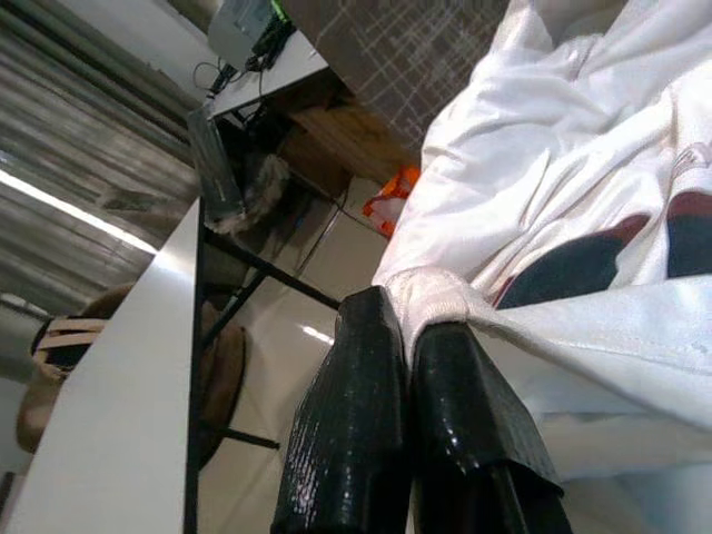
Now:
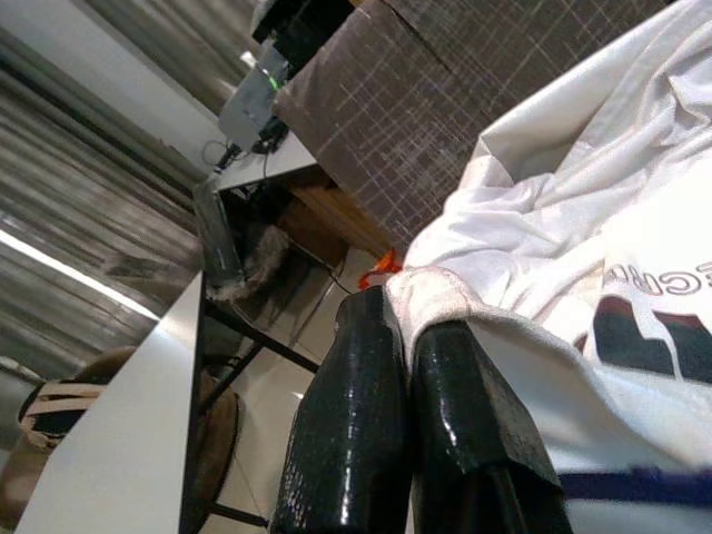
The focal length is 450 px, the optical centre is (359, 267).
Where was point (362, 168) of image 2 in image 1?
[368, 57]
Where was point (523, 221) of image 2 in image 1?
[568, 88]
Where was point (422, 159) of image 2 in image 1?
[438, 44]
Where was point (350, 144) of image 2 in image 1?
[356, 26]
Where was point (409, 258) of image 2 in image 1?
[430, 139]
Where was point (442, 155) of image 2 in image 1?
[461, 38]
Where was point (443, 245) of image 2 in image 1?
[469, 119]
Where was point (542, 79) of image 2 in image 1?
out of view
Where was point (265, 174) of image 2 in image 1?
[261, 92]
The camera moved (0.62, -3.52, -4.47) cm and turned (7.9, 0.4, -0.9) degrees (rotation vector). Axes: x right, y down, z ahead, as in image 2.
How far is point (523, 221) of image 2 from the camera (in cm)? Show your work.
Same point in image 1: (568, 88)
Lens distortion: small
Corrected for the turn = (568, 88) rotated by (-7.9, -0.4, 0.9) degrees = (558, 160)
Shift in y = 160 - 221 = -61 px
Pixels from centre = 160 - 267 = -107 px
Depth = (focal length · move down - pixels from centre · move ahead) / shift = (450 · (-3.52) - (-107) · (-4.47)) / (-61) = (-1584 - 478.29) / (-61) = -2062.29 / (-61) = 33.8 cm
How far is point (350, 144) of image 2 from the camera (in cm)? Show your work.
Same point in image 1: (356, 26)
Lens distortion: small
Corrected for the turn = (356, 26) rotated by (-7.9, -0.4, 0.9) degrees = (356, 101)
Shift in y = 101 - 144 = -43 px
Pixels from centre = 101 - 267 = -166 px
Depth = (focal length · move down - pixels from centre · move ahead) / shift = (450 · (-3.52) - (-166) · (-4.47)) / (-43) = (-1584 - 742.02) / (-43) = -2326.02 / (-43) = 54.1 cm
